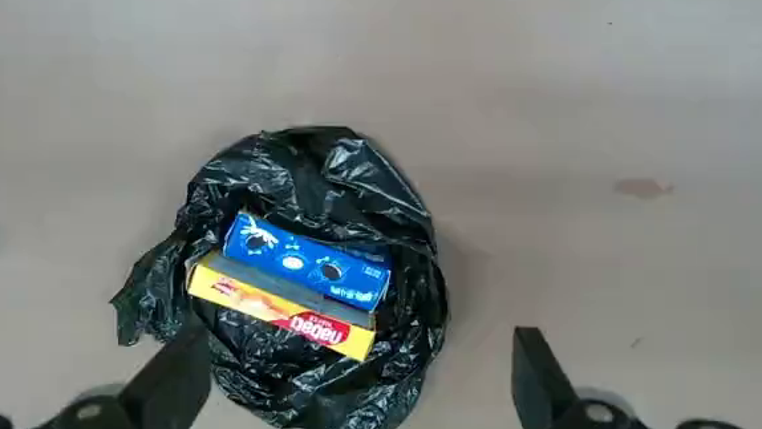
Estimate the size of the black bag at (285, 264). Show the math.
Real span ≈ 33.1 cm
Endpoints: (183, 206), (437, 352)
Span in pixels = sqrt((437 - 183)^2 + (352 - 206)^2) = 293 px
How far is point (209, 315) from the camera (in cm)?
63.2
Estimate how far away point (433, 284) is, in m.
0.562
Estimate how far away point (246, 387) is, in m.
0.635
